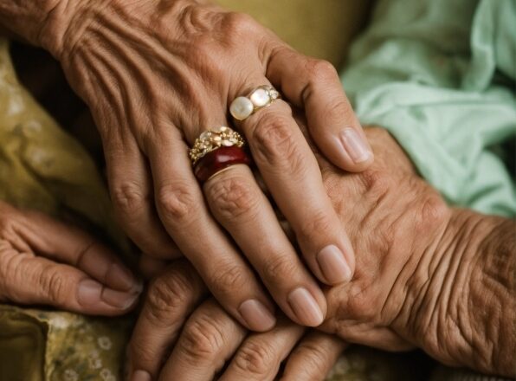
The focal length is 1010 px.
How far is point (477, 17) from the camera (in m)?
0.458
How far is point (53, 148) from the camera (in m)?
0.444
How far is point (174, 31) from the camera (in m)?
0.423
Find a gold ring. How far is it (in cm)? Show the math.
Position in the image: (215, 142)
Edge pixels: (189, 151), (239, 133)
Apparent size = √((239 - 189)² + (151 - 133)²) = 53 px
Real size ≈ 2.1 cm
Distance from the camera = focal length · real size / apparent size = 1010 · 2.1 / 53 = 40.0 cm
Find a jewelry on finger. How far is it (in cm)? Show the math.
Position in the image: (220, 162)
Edge pixels: (194, 173), (245, 151)
Apparent size = √((245 - 194)² + (173 - 151)²) = 56 px
Real size ≈ 2.2 cm
Distance from the camera = focal length · real size / apparent size = 1010 · 2.2 / 56 = 39.7 cm
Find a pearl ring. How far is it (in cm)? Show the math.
Position in the image: (253, 102)
Edge pixels: (231, 113), (276, 90)
Apparent size = √((276 - 231)² + (113 - 90)²) = 51 px
Real size ≈ 2.0 cm
Distance from the camera = focal length · real size / apparent size = 1010 · 2.0 / 51 = 39.6 cm
